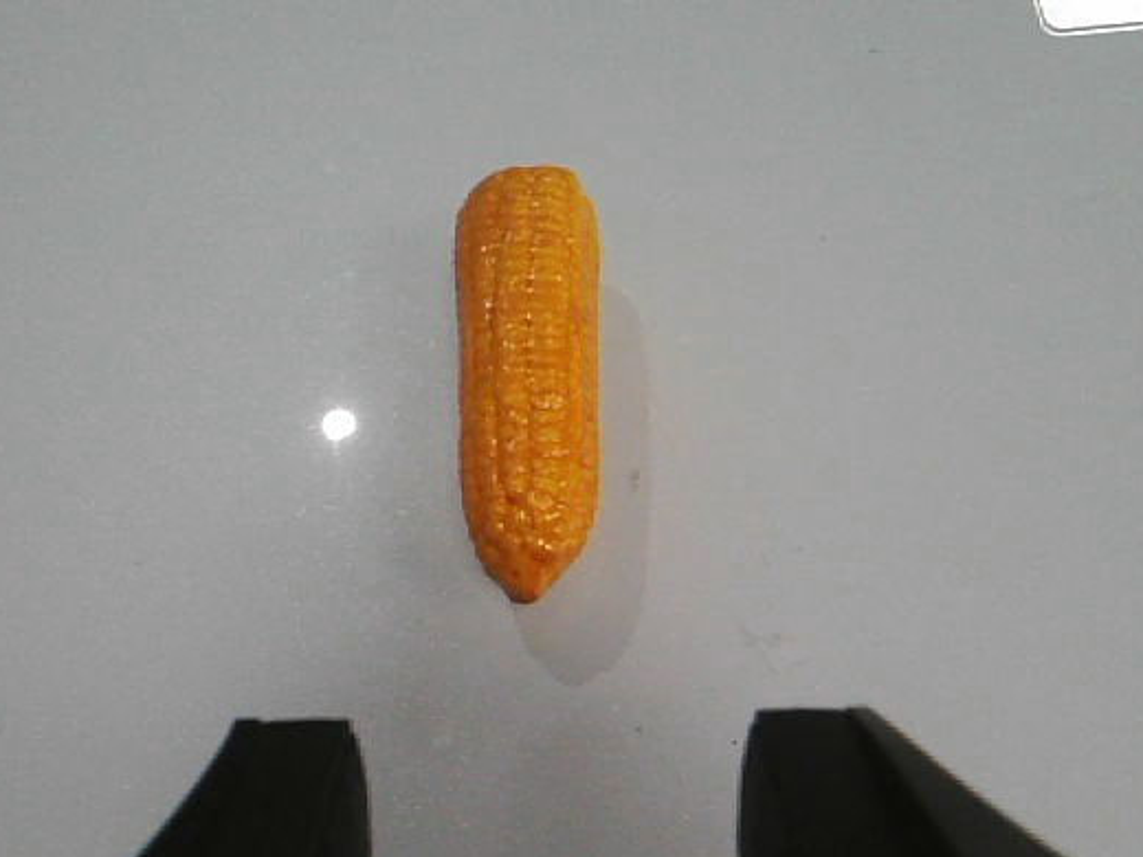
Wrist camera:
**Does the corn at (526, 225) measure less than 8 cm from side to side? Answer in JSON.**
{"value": true}

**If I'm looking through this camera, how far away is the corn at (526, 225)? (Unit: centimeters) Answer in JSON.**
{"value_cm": 31.2}

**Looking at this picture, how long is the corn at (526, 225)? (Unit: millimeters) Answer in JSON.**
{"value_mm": 129}

